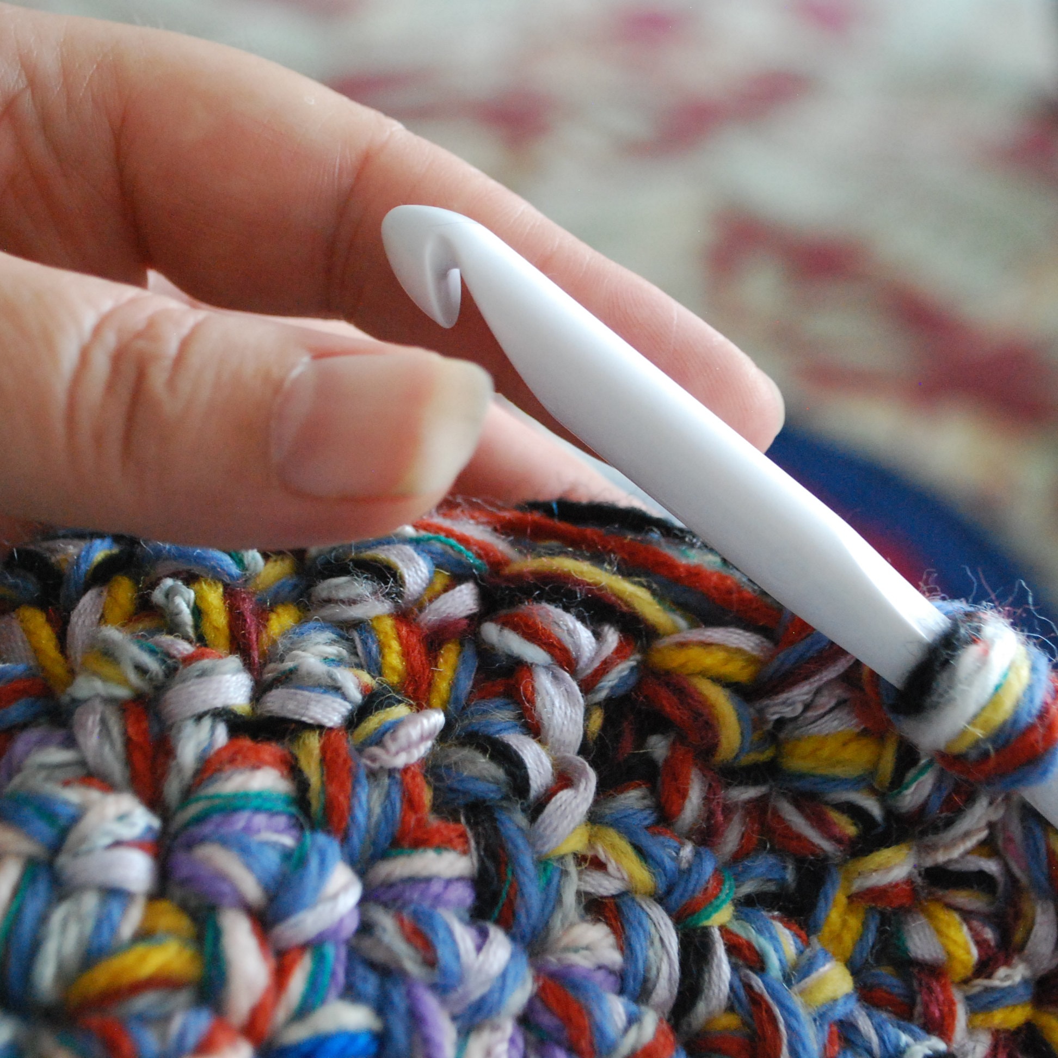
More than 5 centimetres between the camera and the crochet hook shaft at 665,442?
Yes

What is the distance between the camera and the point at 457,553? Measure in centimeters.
14.1 centimetres

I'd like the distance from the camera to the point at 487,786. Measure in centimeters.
12.8 centimetres

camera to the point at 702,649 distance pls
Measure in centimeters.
13.5 centimetres

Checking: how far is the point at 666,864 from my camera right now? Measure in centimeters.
13.0 centimetres

